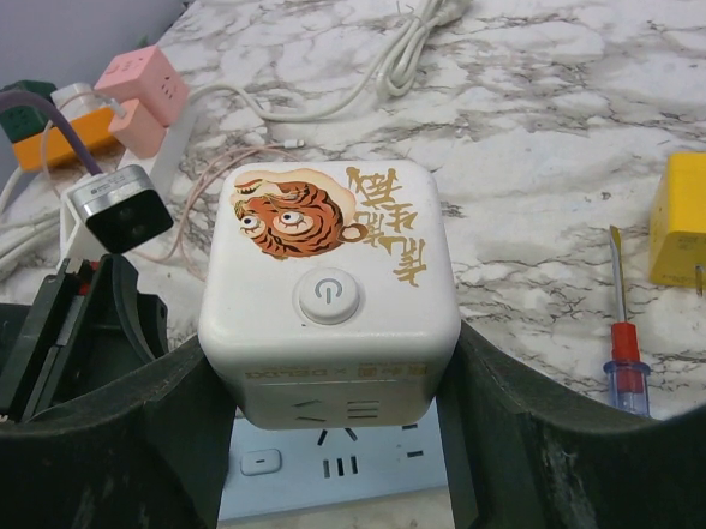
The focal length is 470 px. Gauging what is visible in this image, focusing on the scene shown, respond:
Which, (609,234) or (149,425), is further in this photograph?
(609,234)

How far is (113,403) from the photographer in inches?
3.23

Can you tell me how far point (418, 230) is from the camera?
0.11m

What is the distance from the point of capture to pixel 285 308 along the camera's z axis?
9.8cm

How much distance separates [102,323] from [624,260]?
1.036 ft

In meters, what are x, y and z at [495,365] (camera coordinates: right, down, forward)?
(0.030, 0.021, 0.099)

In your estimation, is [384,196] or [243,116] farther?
[243,116]

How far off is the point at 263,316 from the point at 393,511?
0.738 feet

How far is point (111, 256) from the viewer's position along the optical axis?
9.51 inches

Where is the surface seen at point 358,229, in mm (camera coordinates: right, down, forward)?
(1, -8, 109)

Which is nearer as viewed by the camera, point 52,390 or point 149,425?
point 149,425

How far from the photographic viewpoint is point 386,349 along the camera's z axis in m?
0.10

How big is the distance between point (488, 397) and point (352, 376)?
0.095 ft

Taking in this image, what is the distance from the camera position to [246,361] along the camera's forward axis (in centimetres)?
9.7

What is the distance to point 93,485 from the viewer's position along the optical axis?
2.54 inches

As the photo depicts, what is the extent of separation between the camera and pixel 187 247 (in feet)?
1.47

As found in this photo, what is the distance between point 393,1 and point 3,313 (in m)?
0.53
